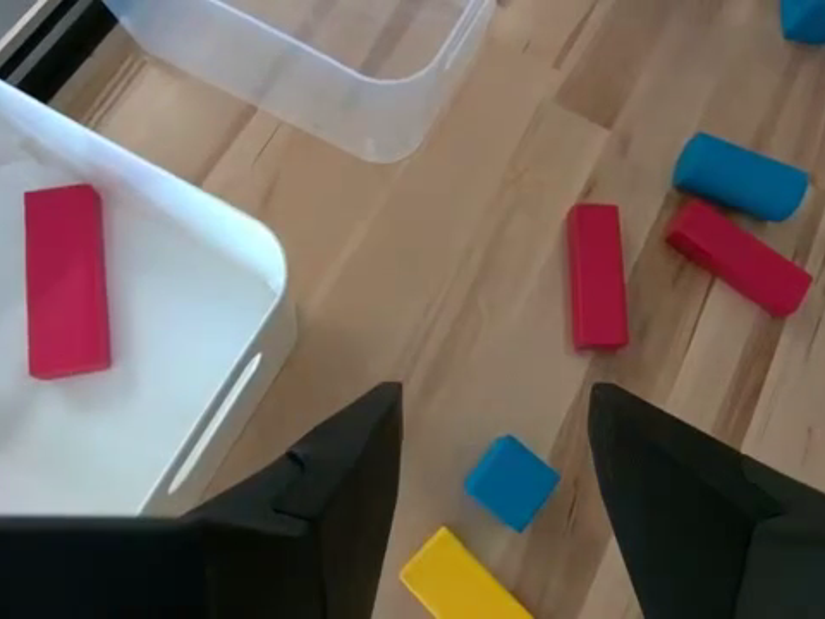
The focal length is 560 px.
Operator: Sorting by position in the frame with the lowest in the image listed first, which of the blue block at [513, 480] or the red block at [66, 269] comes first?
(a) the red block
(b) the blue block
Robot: b
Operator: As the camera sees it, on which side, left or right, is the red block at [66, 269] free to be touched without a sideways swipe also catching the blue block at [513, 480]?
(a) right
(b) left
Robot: b
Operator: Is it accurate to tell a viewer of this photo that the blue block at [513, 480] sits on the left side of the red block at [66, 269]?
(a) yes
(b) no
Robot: b
